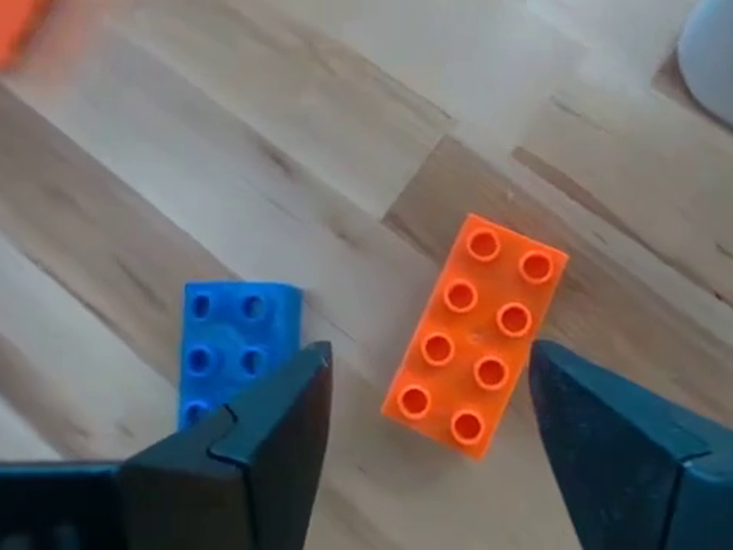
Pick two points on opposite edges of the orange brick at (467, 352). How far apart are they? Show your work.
True size ≈ 6.3 cm
Edge pixels: (430, 437), (520, 233)
Apparent size = √((520 − 430)² + (437 − 233)²) = 223 px
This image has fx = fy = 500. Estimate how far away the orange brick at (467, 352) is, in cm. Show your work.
Distance = focal length × true size ÷ apparent size = 500 × 6.3 ÷ 223 = 14.1 cm
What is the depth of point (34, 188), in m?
0.184
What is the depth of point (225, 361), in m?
0.148
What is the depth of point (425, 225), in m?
0.167
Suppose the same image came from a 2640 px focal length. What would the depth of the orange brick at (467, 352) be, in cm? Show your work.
Distance = focal length × true size ÷ apparent size = 2640 × 6.3 ÷ 223 = 74.6 cm
